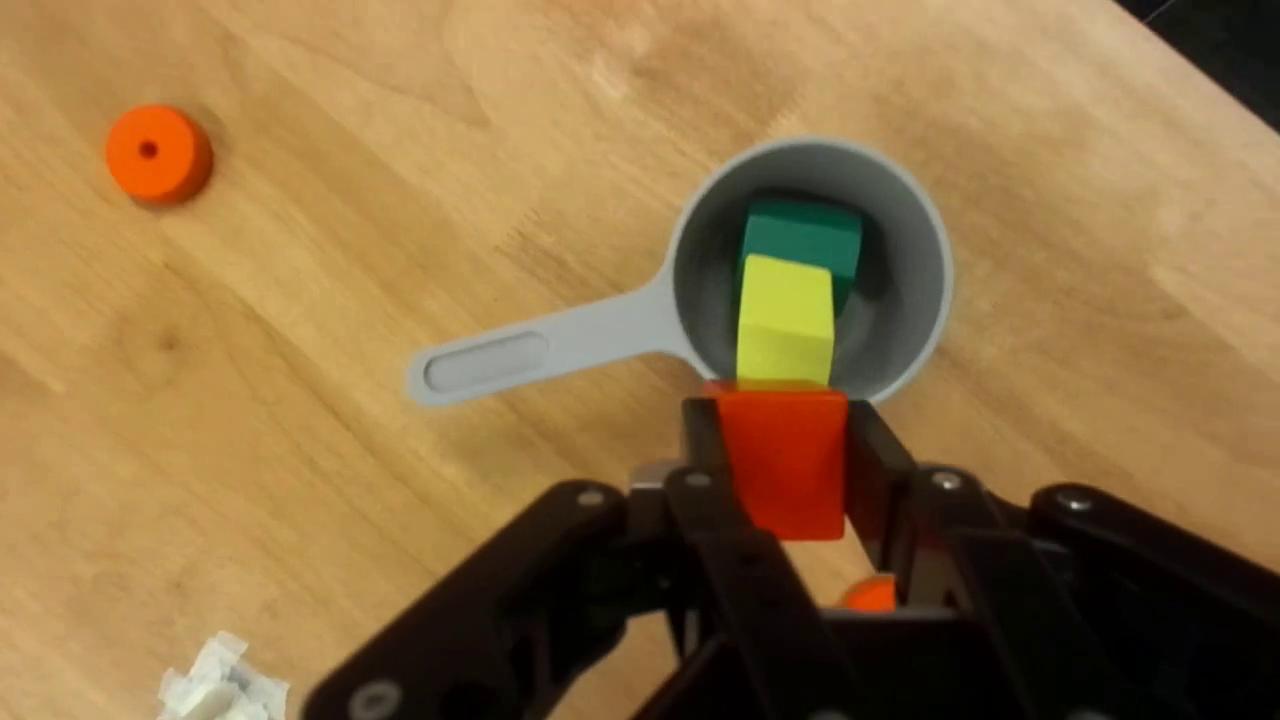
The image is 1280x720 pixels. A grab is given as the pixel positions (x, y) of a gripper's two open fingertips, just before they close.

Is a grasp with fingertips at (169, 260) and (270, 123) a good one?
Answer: No

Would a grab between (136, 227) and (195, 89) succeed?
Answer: Yes

